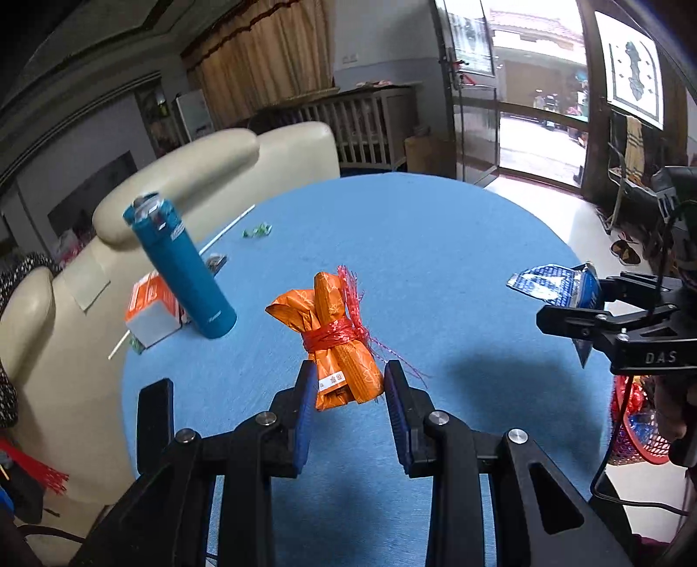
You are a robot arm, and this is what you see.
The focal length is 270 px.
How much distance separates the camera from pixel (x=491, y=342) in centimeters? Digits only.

27.9

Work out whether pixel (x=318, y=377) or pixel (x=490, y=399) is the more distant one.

pixel (x=490, y=399)

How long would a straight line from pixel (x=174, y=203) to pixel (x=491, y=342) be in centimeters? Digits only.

71.6

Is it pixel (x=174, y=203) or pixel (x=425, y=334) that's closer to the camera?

pixel (x=425, y=334)

